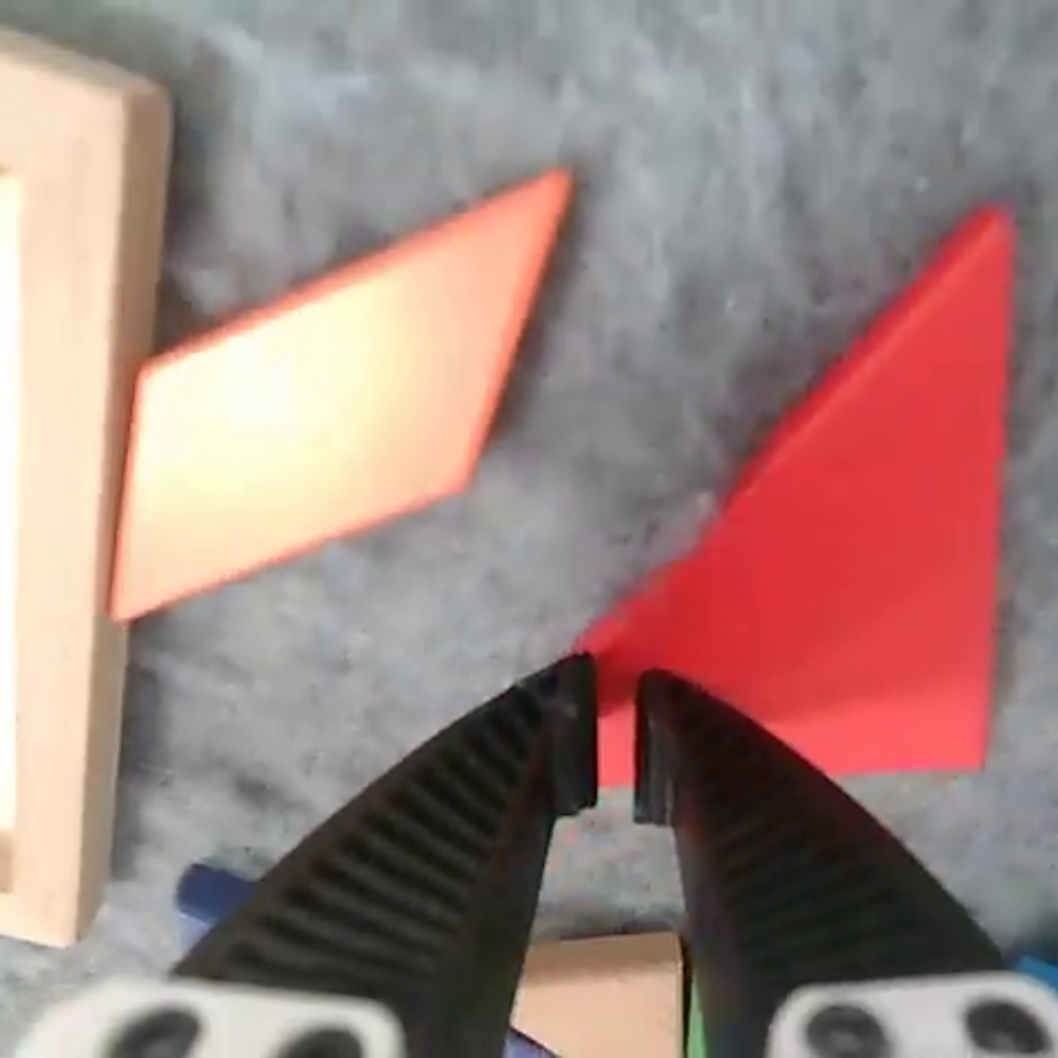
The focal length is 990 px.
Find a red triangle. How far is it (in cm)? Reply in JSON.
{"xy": [829, 607], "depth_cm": 11.8}
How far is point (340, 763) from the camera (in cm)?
14.1
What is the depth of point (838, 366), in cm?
10.8
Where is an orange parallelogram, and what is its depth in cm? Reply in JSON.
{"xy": [314, 419], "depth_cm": 10.5}
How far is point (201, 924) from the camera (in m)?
0.14
